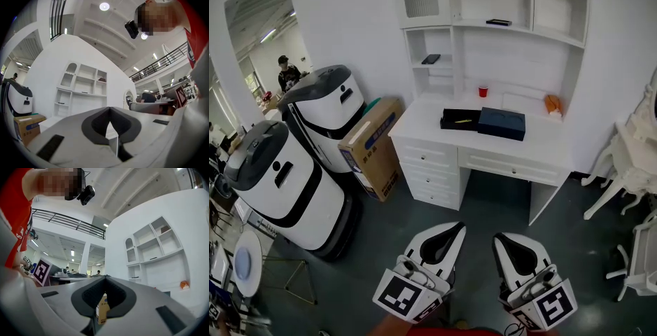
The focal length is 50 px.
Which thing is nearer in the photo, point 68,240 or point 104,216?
point 68,240

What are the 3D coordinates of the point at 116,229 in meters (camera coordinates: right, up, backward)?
(0.492, 0.893, -2.019)

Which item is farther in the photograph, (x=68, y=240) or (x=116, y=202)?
(x=116, y=202)

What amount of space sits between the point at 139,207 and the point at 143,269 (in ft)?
5.75

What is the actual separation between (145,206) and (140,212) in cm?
22.6

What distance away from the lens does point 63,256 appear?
4.40 m

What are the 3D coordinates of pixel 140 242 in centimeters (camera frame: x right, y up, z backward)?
(80.7, 21.4, -106.1)

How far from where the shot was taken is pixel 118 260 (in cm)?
156.3

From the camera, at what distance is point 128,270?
0.95 metres

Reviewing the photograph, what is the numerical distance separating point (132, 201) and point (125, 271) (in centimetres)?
464.1

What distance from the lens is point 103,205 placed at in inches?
127.98

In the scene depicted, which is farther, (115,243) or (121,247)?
(115,243)

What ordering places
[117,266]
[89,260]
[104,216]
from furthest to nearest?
[89,260]
[104,216]
[117,266]

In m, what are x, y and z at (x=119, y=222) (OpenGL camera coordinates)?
(0.599, 1.180, -1.965)

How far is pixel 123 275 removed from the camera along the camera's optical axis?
4.273ft

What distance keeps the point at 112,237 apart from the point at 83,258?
1.42 meters

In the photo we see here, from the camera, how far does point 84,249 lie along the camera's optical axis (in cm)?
200.5

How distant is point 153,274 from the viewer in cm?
71.0

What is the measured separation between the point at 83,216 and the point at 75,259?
4.01m

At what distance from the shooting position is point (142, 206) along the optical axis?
3.545ft

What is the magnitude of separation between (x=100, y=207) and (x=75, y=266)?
20.886 feet

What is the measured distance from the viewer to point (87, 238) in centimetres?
218.3

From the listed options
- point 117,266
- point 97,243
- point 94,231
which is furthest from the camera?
point 94,231
